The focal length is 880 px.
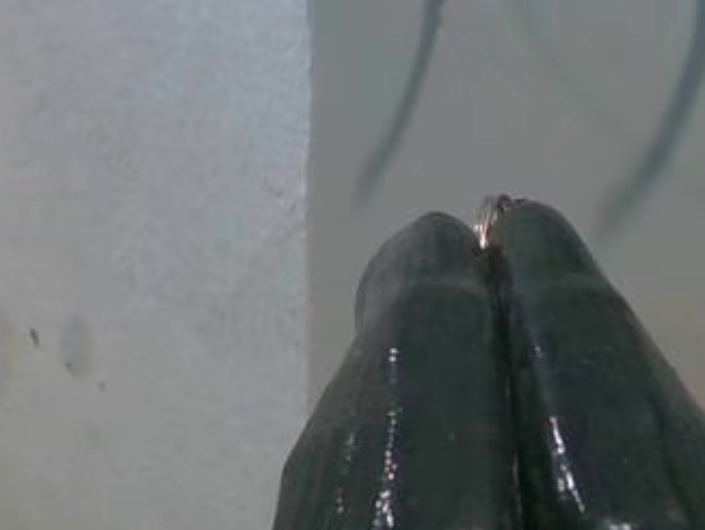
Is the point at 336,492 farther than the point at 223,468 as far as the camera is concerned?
No

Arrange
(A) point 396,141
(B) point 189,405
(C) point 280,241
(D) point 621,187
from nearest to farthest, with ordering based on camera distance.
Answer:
(D) point 621,187 → (A) point 396,141 → (C) point 280,241 → (B) point 189,405

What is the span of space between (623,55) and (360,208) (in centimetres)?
8.0

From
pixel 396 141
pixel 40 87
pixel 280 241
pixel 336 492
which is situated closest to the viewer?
pixel 336 492

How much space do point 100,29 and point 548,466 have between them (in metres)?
0.275

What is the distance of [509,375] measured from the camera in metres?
0.071

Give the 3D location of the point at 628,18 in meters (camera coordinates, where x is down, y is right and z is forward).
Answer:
(-0.041, 0.046, 0.143)

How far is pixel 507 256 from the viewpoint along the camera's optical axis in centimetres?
8.4

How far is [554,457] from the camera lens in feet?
0.204

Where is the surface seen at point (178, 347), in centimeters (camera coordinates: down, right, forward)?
(2.6, -5.5, 28.9)

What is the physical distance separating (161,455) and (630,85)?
0.219 meters

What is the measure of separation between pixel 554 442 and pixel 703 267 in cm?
8.8

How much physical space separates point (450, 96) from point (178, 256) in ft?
0.429

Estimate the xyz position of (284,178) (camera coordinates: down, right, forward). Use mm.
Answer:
(-23, -18, 231)

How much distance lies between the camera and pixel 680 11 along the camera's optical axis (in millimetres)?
135

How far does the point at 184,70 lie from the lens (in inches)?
10.32

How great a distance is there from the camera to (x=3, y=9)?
14.44 inches

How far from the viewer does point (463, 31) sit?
6.77 inches

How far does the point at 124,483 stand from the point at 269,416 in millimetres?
107

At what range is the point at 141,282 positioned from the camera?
0.303m

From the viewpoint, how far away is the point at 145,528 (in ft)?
1.064

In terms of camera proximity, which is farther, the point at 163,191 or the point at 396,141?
the point at 163,191

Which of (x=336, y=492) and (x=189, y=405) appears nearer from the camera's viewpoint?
(x=336, y=492)
